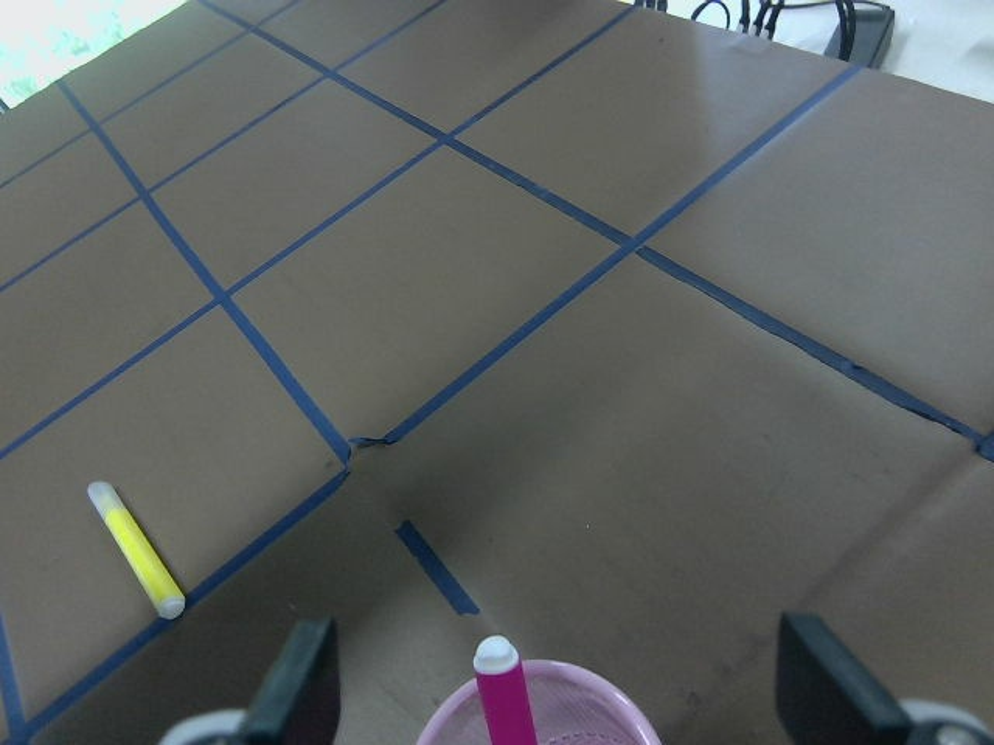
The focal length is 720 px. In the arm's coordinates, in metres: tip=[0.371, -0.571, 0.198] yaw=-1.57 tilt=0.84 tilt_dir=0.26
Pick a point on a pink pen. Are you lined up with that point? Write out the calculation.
Pink pen: pixel (499, 668)
Spot straight below the gripper: below the picture
Gap right in the picture ≈ -0.036 m
Gap up in the picture ≈ 0.022 m
Picture right, in the arm's axes = (cos(yaw), sin(yaw)) = (cos(-1.57), sin(-1.57)) = (0.001, -1.000)
Picture up, in the arm's axes = (-sin(yaw), cos(yaw)) = (1.000, 0.001)
Move = gap right × picture right + gap up × picture up = -0.036 × (0.001, -1.000) + 0.022 × (1.000, 0.001) = (0.022, 0.036) m
Goal = tip + move = (0.371, -0.571) + (0.022, 0.036) = (0.393, -0.535) m
Distance to move = √(0.022² + 0.036²) = 0.042 m
Lined up (within 0.02 m)? 0.042 ≥ 0.02, so no
